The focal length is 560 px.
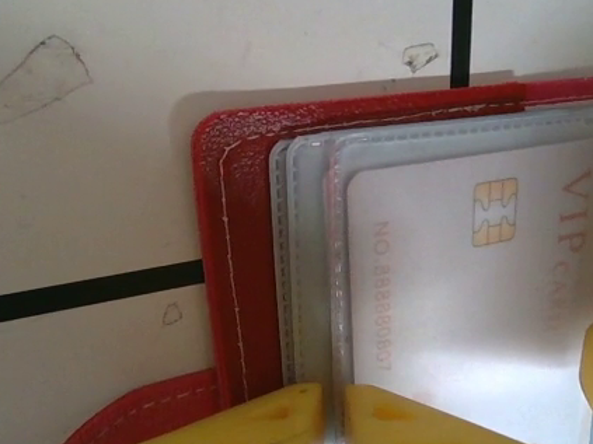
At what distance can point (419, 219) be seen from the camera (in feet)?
0.287

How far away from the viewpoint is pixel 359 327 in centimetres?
8.9

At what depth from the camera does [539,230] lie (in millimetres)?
95

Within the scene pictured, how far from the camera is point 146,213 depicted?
81mm

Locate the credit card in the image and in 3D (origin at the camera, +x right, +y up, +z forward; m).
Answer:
(481, 290), at (0.032, -0.012, 0.095)

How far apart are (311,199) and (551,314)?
0.054 metres

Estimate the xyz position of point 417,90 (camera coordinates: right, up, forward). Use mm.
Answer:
(20, 22, 90)

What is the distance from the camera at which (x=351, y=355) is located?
0.090m

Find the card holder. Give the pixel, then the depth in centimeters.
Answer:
(236,233), 8.2 centimeters

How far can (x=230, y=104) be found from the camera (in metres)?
0.080

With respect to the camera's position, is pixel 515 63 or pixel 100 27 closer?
pixel 100 27

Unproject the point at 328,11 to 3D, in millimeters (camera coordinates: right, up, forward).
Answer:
(5, 31, 81)

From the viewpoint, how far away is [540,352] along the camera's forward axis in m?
0.104

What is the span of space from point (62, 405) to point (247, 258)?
0.035 metres

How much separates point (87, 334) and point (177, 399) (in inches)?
0.69

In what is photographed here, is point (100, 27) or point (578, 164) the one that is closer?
point (100, 27)

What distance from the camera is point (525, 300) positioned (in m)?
0.098
